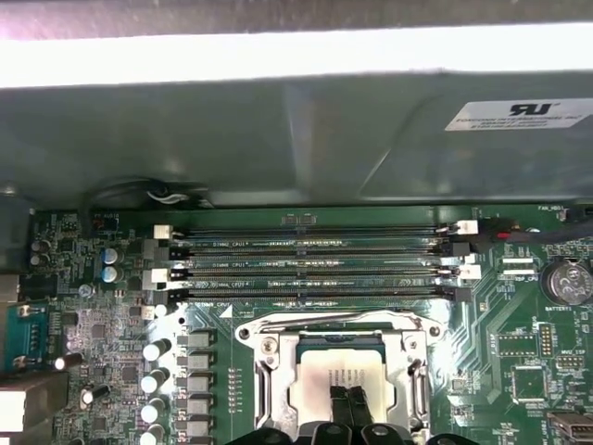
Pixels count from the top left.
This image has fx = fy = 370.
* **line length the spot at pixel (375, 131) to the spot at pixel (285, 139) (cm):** 2.4
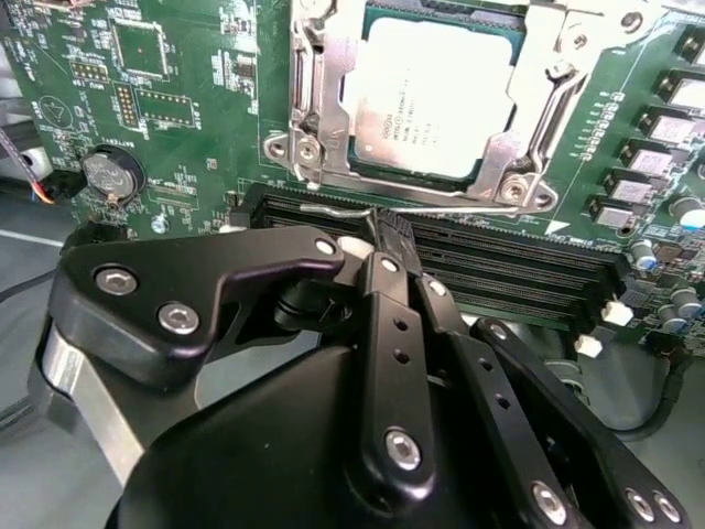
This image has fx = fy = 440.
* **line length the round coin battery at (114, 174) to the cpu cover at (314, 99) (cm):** 8.8
